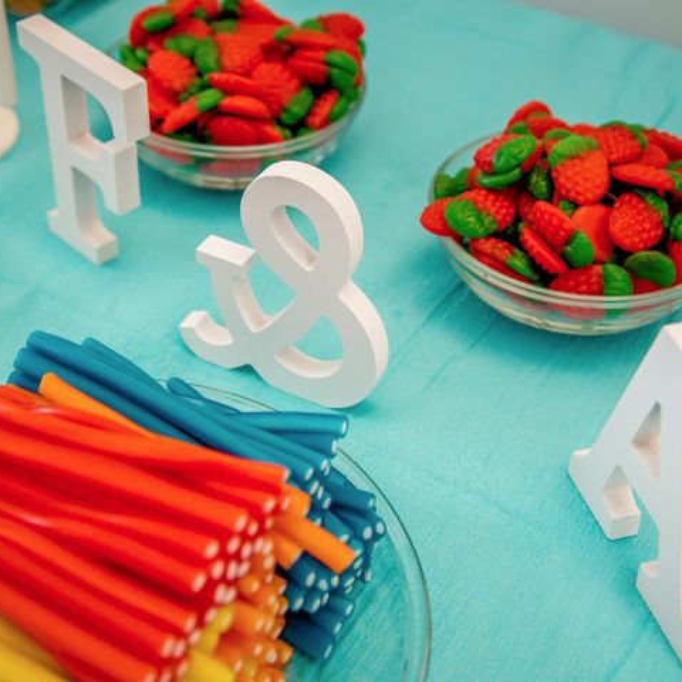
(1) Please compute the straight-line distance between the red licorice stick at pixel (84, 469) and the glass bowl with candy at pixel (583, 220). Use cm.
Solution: 28.4
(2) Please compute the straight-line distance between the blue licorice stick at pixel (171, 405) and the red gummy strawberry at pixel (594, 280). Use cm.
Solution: 23.0
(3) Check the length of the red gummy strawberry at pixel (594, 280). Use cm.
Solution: 3.7
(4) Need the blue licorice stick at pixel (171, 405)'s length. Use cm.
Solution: 12.1
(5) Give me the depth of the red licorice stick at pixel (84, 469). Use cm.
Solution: 61.2
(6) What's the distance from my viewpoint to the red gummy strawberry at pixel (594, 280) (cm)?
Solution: 78.2
